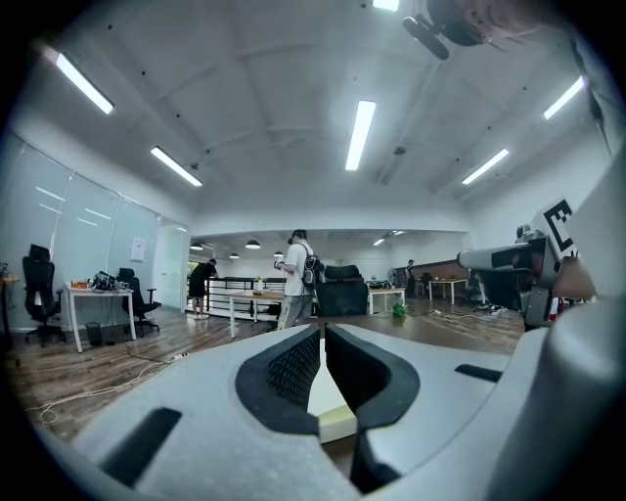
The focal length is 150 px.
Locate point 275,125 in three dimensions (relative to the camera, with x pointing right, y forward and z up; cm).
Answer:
(-81.2, 224.6, 236.6)

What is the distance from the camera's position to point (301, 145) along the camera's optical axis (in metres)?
2.764

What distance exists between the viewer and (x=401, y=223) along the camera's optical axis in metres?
3.332

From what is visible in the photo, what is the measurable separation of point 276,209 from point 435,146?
12.662ft

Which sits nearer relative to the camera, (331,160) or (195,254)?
(331,160)

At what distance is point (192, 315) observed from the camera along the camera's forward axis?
2942mm

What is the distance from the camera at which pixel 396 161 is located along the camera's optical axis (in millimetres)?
2673

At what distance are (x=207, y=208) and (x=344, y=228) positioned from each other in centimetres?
383.8

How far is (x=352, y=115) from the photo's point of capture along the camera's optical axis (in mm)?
2024

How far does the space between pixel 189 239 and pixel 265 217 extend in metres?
2.474

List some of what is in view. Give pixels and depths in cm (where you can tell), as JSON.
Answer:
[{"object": "folder", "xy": [335, 405]}, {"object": "backpack", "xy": [310, 272], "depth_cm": 165.7}]

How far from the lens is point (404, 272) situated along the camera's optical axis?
5190 millimetres

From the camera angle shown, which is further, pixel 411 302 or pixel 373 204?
pixel 411 302

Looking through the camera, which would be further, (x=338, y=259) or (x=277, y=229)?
(x=338, y=259)

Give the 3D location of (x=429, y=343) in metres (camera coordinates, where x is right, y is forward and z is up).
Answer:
(0.499, 0.503, -0.418)

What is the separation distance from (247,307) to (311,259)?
2.991m

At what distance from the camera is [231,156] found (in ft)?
8.942

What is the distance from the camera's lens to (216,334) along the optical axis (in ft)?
7.184
